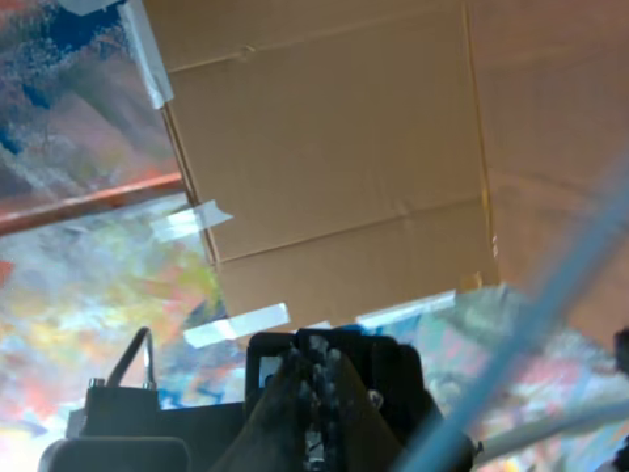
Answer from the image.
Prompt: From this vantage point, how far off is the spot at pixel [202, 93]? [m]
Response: ~0.805 metres

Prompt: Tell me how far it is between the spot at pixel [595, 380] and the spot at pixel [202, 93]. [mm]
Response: ~1148 millimetres

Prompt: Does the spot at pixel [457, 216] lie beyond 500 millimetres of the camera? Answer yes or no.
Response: yes

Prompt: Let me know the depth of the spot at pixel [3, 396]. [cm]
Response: ~93.5 centimetres

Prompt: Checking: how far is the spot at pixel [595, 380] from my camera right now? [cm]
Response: ~107.3 centimetres

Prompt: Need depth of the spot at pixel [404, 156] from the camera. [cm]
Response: ~87.4 centimetres

